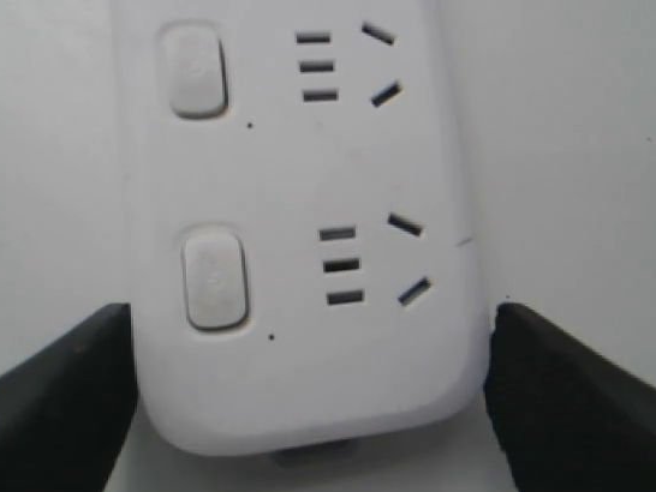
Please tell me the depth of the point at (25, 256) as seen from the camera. The point at (25, 256) sits about 13.5 cm away.
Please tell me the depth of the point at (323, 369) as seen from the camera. The point at (323, 369) sits about 11.3 cm away.
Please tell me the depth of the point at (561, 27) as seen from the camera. The point at (561, 27) sits about 17.5 cm away.
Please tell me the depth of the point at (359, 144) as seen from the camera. The point at (359, 144) sits about 12.2 cm away.
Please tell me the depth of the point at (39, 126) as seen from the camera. The point at (39, 126) sits about 14.0 cm away.
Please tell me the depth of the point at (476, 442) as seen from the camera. The point at (476, 442) sits about 15.1 cm away.
